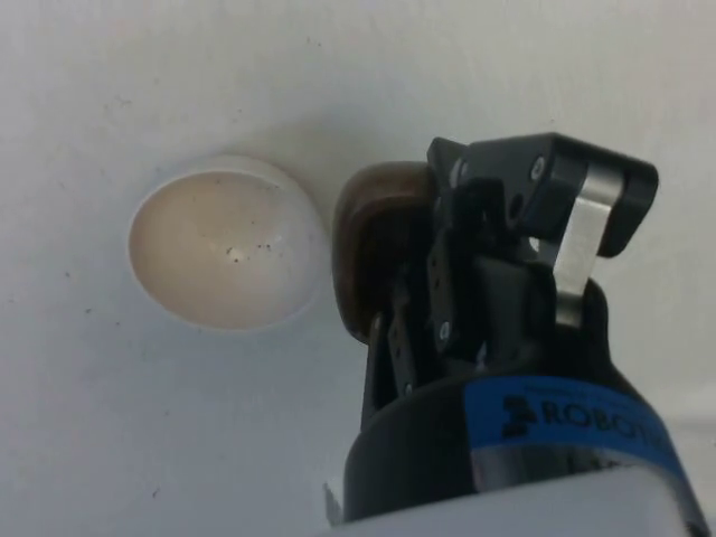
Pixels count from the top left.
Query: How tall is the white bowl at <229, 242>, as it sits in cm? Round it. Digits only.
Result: 6
